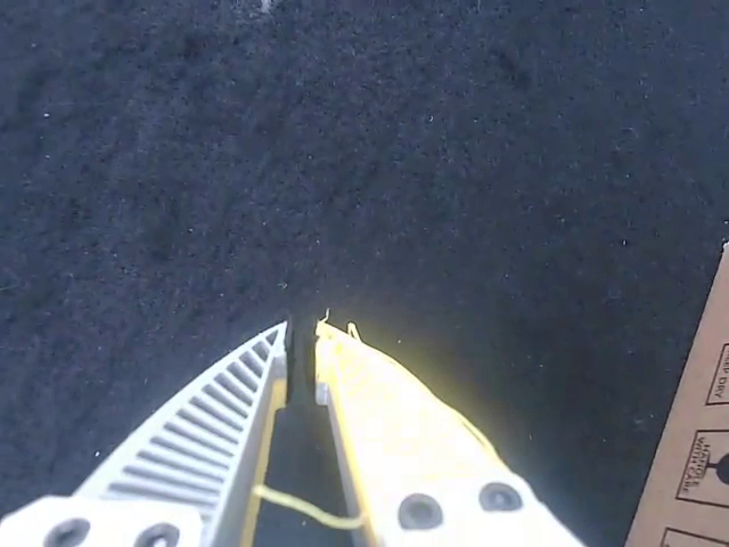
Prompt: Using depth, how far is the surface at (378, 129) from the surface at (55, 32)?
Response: 11.8 centimeters

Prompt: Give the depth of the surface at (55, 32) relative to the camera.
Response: 18.0 centimeters

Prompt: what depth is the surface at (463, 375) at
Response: 16.9 centimeters

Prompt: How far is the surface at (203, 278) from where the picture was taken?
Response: 16.4 centimeters

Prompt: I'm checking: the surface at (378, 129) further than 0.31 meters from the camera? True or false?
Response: false

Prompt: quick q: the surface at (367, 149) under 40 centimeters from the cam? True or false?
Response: true

